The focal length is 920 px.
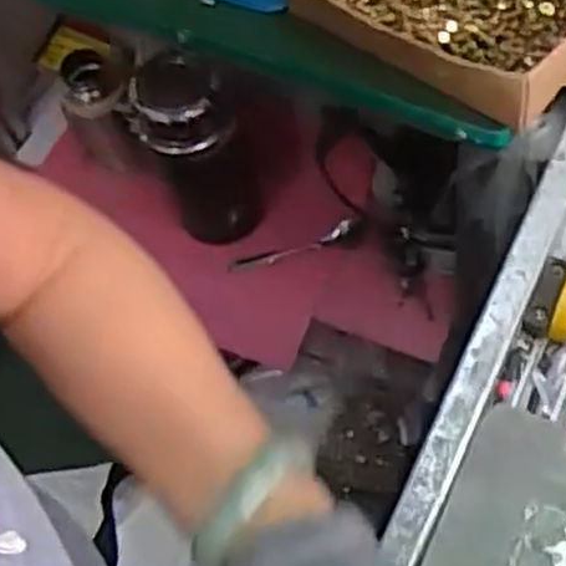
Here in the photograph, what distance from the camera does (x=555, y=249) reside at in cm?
61.5

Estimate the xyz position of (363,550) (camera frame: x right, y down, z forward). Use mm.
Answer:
(33, 107, 375)

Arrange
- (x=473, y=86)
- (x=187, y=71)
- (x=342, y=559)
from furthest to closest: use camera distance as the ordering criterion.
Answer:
(x=187, y=71) → (x=473, y=86) → (x=342, y=559)

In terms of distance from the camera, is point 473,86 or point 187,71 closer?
point 473,86

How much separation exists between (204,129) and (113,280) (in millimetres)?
462

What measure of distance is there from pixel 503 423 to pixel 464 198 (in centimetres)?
20.5

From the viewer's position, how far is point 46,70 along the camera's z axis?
1174 mm

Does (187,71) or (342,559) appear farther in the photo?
(187,71)

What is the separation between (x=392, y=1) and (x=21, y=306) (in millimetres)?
335

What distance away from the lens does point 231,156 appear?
98.6 centimetres

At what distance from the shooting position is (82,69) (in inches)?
38.62

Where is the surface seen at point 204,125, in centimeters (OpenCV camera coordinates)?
(-7.2, -14.9, 87.5)

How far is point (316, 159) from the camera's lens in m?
0.943

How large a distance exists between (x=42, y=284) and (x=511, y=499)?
0.892 ft

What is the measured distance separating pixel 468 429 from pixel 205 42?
353 mm

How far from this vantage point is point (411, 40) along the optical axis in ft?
1.974

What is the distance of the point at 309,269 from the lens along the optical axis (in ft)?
3.419

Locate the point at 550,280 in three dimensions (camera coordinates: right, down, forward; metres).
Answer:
(0.176, -0.002, 0.591)

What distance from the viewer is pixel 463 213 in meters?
0.680

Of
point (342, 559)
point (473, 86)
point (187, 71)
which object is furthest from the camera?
point (187, 71)

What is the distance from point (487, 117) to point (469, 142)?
25 mm

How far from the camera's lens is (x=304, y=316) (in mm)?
1048
